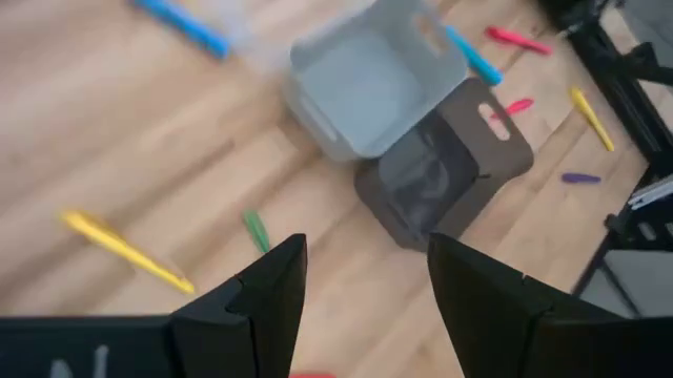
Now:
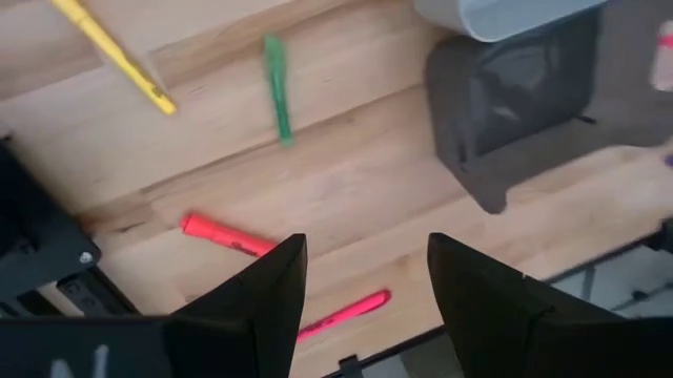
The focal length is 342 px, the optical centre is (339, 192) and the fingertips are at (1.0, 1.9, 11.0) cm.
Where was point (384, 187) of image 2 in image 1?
[372, 288]
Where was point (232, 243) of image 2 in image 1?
out of view
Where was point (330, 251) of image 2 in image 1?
[356, 366]
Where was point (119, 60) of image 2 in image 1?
[150, 266]
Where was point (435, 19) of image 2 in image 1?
[344, 159]
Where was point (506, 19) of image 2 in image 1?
[380, 137]
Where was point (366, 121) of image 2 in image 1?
[333, 245]
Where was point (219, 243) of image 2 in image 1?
out of view
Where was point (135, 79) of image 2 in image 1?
[163, 275]
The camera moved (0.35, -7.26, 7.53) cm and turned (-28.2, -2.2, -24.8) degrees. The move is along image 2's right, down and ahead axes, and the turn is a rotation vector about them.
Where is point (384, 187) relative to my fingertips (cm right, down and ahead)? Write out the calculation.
Match in image 1: (372, 288)
Lens distortion: small
Without the rotation = (372, 288) rotated by (28.2, 2.2, 24.8) degrees = (378, 129)
Shift in y = 129 - 187 = -58 px
Pixels from centre = 129 - 192 = -63 px
Depth = (focal length * move down - pixels from centre * move ahead) / shift = (342 * (-7.26) - (-63) * 7.53) / (-58) = (-2482.92 - (-474.39)) / (-58) = -2008.53 / (-58) = 34.6 cm
Right of the camera = (x - centre x) * depth / focal length = (384 - 339) * 34.6 / 342 = 4.6 cm
Down from the camera = (y - centre y) * depth / focal length = (187 - 192) * 34.6 / 342 = -0.5 cm
Offset = (right, down, depth) - fingertips = (4.6, -0.5, 34.6) - (1.0, 1.9, 11.0) = (3.6, -2.4, 23.6) cm
Between the fingers? no
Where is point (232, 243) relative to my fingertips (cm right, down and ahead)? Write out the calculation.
Match in image 1: out of view, so can't triangulate
Estimated depth ~ 31.4 cm
Right of the camera = (x - centre x) * depth / focal length = (232 - 339) * 31.4 / 342 = -9.8 cm
Down from the camera = (y - centre y) * depth / focal length = (243 - 192) * 31.4 / 342 = 4.7 cm
Offset = (right, down, depth) - fingertips = (-9.8, 4.7, 31.4) - (1.0, 1.9, 11.0) = (-10.8, 2.8, 20.4) cm
Between the fingers? no
